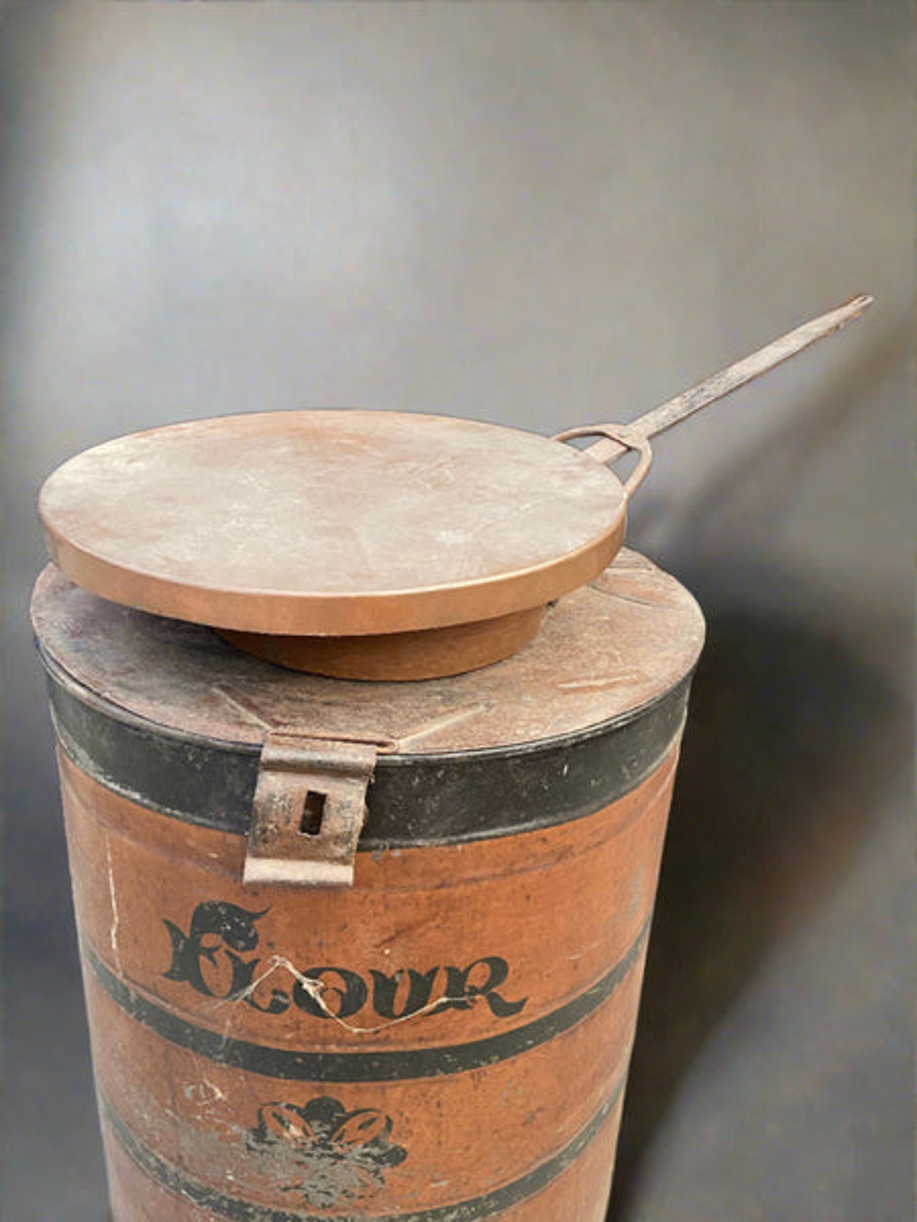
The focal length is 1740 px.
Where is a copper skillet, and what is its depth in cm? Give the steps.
Position in the image: (363, 522)
Opposite edges: (58, 559), (871, 302)
Size in pixels = √((871 - 58)² + (559 - 302)²) = 853 px
Real size ≈ 44.3 cm
Distance from the camera = focal length × real size / size in pixels = 1740 × 44.3 / 853 = 90.4 cm
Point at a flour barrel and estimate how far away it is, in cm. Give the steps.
Position in the image: (394, 962)
Opposite edges: (106, 1133), (699, 626)
Size in pixels = √((699 - 106)² + (1133 - 626)²) = 780 px
Real size ≈ 41.2 cm
Distance from the camera = focal length × real size / size in pixels = 1740 × 41.2 / 780 = 91.9 cm
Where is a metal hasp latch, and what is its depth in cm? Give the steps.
Position in the image: (308, 811)
Opposite edges: (286, 882), (329, 742)
Size in pixels = √((329 - 286)² + (882 - 742)²) = 146 px
Real size ≈ 7.1 cm
Distance from the camera = focal length × real size / size in pixels = 1740 × 7.1 / 146 = 84.6 cm
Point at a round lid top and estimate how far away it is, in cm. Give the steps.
Position in the image: (430, 715)
Opposite edges: (51, 660), (693, 660)
Size in pixels = 693 - 51 = 642 px
Real size ≈ 34.0 cm
Distance from the camera = focal length × real size / size in pixels = 1740 × 34.0 / 642 = 92.1 cm
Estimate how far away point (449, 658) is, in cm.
92.0
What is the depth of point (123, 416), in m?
1.468
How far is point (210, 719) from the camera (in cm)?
87.3
